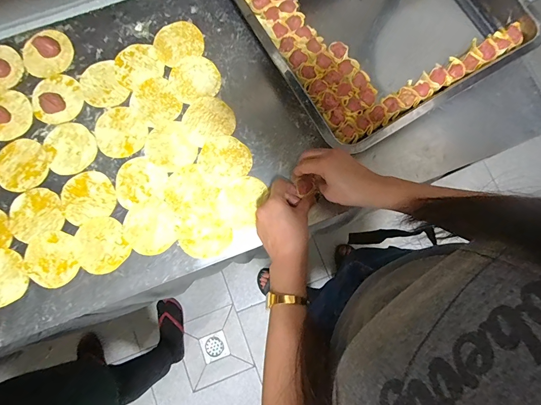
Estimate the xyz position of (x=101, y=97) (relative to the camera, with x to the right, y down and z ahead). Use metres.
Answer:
(-0.277, -0.172, 0.519)

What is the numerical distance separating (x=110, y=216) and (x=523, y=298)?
0.499 metres

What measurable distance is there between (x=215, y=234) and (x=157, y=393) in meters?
1.012

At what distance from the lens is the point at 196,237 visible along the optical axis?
0.486 meters

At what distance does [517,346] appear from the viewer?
0.150 metres

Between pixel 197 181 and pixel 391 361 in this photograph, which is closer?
pixel 391 361

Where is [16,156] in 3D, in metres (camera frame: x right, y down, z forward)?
(-0.401, -0.073, 0.502)

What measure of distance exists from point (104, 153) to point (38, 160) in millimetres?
102

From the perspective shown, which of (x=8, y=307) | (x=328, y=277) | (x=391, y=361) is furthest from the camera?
(x=328, y=277)

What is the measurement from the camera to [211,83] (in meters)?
0.524

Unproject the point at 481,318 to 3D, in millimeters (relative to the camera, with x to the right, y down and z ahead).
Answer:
(111, 61, 166)

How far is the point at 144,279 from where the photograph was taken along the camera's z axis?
0.474 meters

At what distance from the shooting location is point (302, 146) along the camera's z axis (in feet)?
1.675

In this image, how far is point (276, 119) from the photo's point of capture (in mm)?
519

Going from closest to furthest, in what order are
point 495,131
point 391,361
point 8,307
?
point 391,361, point 8,307, point 495,131

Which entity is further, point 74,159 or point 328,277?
point 328,277

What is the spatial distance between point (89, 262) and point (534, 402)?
0.515m

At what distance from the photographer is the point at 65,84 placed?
0.521 m

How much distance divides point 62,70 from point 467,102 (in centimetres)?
67.1

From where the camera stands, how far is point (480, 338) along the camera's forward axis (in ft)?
0.523

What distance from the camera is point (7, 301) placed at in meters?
0.462

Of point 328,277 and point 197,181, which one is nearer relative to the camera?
point 197,181

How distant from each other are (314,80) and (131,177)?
323 mm
